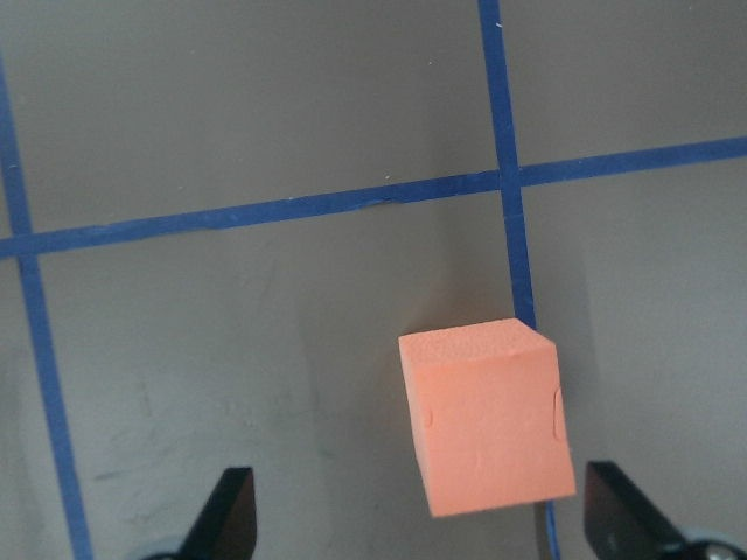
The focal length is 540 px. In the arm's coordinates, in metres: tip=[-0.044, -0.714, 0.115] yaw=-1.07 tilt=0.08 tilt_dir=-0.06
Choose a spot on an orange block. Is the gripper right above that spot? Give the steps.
Orange block: at (481, 382)
Where the gripper would land: (392, 391)
Gap right in the picture ≈ 0.031 m
Gap up in the picture ≈ 0.017 m
Picture right, in the arm's axes = (cos(yaw), sin(yaw)) = (cos(-1.07), sin(-1.07)) = (0.480, -0.877)
Picture up, in the arm's axes = (-sin(yaw), cos(yaw)) = (0.877, 0.480)
Move = gap right × picture right + gap up × picture up = 0.031 × (0.480, -0.877) + 0.017 × (0.877, 0.480) = (0.030, -0.019) m
Goal = tip + move = (-0.044, -0.714) + (0.030, -0.019) = (-0.014, -0.733) m
Distance to move = √(0.030² + (-0.019)²) = 0.036 m
Lined up (within 0.02 m)? 0.036 ≥ 0.02, so no
